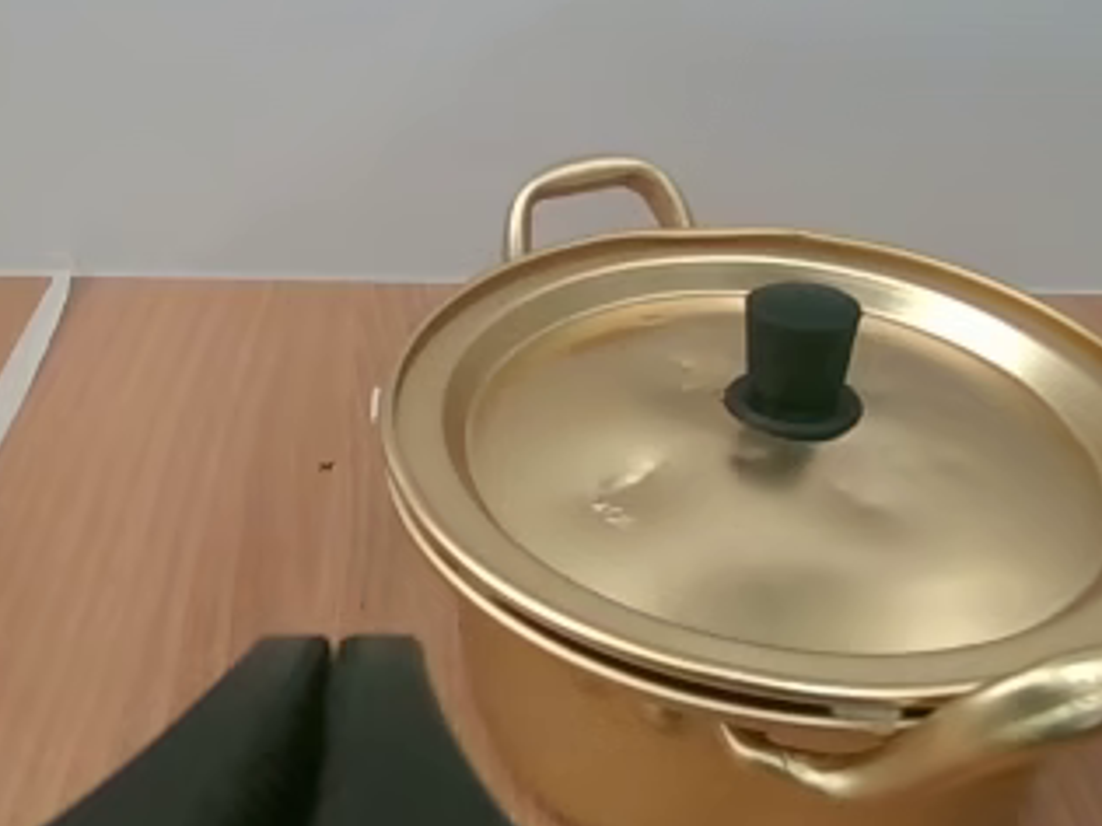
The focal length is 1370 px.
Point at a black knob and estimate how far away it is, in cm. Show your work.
Pixel: (795, 365)
Opposite edges: (794, 281), (794, 442)
Apparent span = 442 - 281 = 161 px
Actual span ≈ 3.3 cm
Distance = focal length × actual span / apparent span = 1370 × 3.3 / 161 = 28.1 cm
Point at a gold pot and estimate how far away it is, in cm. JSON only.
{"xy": [813, 708], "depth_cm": 21.9}
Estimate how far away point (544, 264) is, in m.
0.345
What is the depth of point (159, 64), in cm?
46.3
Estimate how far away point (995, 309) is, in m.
0.332
